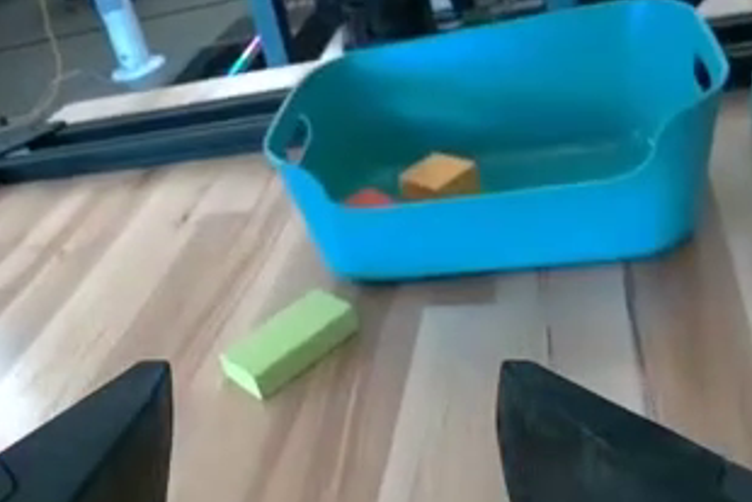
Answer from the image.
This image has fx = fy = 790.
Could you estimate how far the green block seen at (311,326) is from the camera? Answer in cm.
36.3

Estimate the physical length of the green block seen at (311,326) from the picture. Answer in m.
0.063

